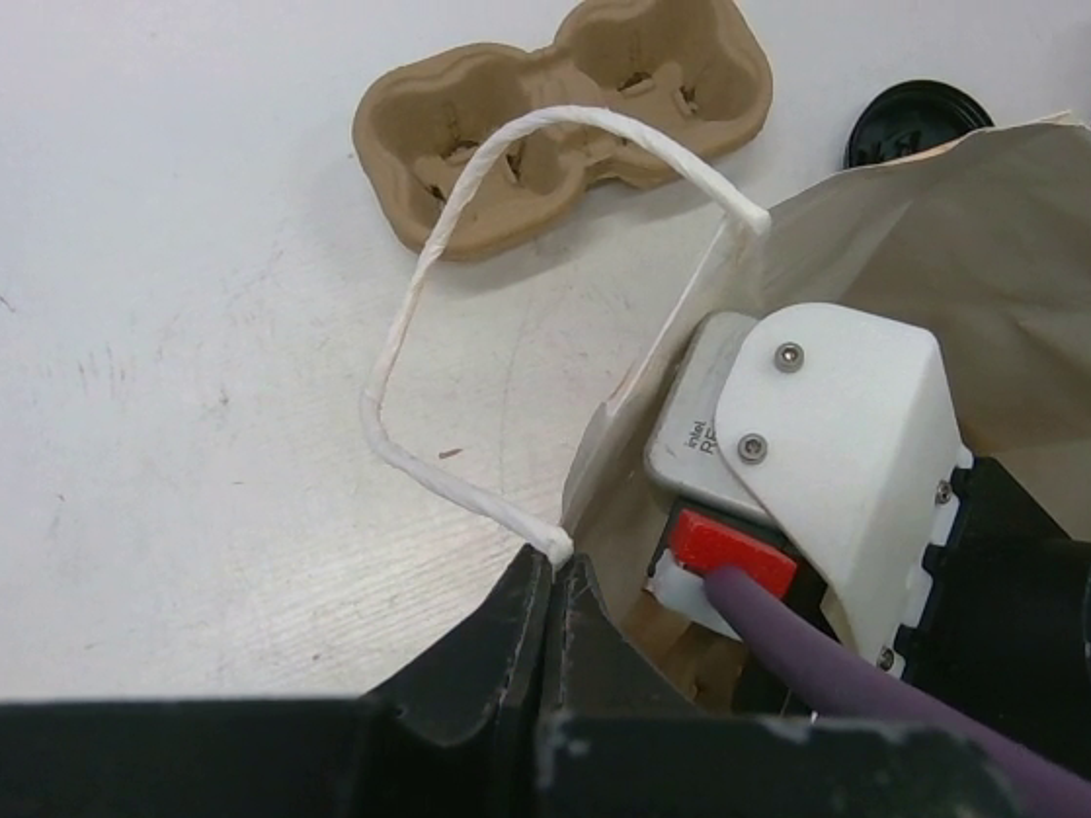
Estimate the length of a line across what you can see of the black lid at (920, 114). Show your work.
Actual size ≈ 7.3 cm
Opposite edges: (851, 136), (972, 99)
Apparent size = √((972 - 851)² + (136 - 99)²) = 127 px
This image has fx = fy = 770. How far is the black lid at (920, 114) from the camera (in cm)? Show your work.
Depth = focal length · actual size / apparent size = 770 · 7.3 / 127 = 44.3 cm
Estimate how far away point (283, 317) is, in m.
0.42
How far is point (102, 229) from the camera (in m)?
0.42
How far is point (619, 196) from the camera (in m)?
0.44
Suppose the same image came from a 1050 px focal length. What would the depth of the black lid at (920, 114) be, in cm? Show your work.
Depth = focal length · actual size / apparent size = 1050 · 7.3 / 127 = 60.4 cm
